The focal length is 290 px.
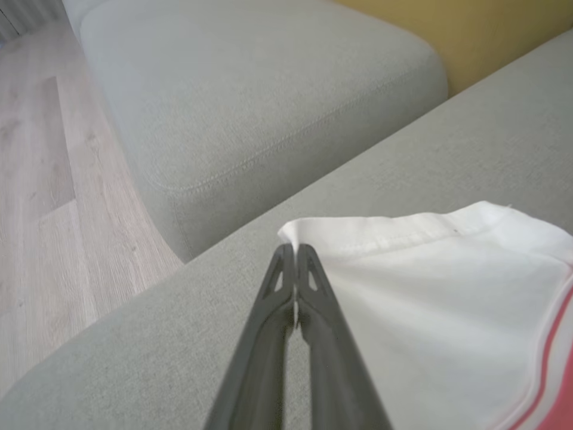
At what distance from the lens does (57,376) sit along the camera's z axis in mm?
242

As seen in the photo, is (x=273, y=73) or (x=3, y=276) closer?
(x=273, y=73)

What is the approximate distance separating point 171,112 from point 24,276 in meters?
0.71

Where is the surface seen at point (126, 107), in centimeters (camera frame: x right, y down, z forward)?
(-29.2, -19.5, 52.7)

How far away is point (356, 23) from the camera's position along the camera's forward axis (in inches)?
22.00

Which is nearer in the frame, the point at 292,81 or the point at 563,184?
the point at 563,184

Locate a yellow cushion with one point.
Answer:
(478, 36)

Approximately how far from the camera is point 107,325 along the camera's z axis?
0.26 metres

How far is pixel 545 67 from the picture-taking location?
34.5 cm

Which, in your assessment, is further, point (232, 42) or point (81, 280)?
point (81, 280)

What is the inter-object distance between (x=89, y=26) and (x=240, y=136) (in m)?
0.83

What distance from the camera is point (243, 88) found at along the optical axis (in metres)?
0.46

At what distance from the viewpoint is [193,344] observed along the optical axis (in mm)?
230

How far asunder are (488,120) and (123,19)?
0.93m

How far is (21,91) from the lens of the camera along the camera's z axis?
1.54 meters

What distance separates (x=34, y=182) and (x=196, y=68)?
0.91 meters

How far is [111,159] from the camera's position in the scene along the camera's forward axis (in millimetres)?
1027

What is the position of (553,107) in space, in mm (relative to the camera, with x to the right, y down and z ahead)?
(291, -117, 298)
